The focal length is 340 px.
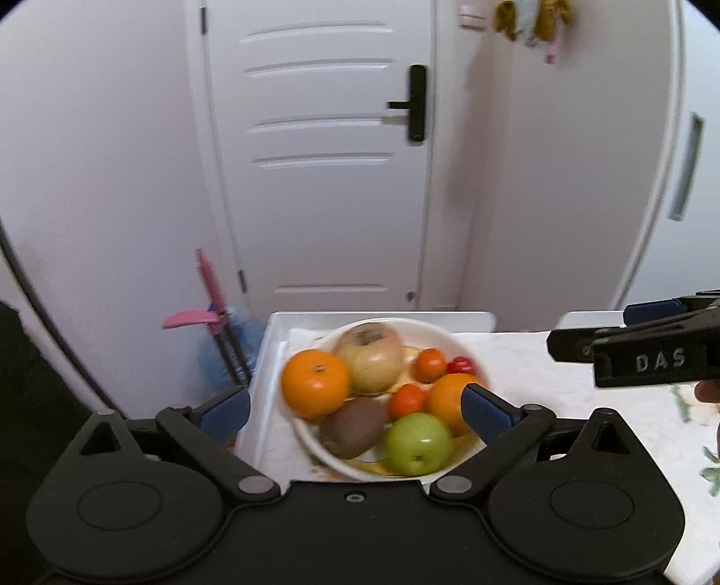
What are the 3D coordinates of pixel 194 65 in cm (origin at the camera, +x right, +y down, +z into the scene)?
(-54.4, -83.8, 80.7)

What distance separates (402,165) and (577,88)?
70.0 centimetres

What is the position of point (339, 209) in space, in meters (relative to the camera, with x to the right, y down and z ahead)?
(-0.057, -0.379, 1.198)

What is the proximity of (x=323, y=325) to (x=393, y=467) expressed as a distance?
0.640ft

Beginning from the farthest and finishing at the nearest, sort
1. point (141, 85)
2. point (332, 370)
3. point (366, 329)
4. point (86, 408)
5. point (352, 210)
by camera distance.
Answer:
point (352, 210), point (141, 85), point (86, 408), point (366, 329), point (332, 370)

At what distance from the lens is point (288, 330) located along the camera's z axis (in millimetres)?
400

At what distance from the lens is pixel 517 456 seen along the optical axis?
2.71 inches

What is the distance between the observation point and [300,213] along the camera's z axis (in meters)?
1.206

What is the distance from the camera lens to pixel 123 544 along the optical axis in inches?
1.42

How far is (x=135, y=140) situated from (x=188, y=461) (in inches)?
35.88

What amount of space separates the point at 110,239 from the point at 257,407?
2.029 ft

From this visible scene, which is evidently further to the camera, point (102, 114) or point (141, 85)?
point (141, 85)

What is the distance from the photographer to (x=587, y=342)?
0.143 metres

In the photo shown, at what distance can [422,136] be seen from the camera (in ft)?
3.289

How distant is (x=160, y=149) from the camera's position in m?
0.771

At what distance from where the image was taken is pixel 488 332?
405 mm

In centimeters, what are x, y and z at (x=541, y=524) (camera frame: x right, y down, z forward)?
(3.3, 3.8, 4.4)

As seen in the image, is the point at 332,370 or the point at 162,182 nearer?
the point at 332,370

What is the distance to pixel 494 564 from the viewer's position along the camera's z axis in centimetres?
3.9

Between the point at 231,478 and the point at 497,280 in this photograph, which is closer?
the point at 231,478

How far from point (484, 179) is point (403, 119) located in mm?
350

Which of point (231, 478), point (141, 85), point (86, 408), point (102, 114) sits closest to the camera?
point (231, 478)

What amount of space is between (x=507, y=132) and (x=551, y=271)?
0.458 metres
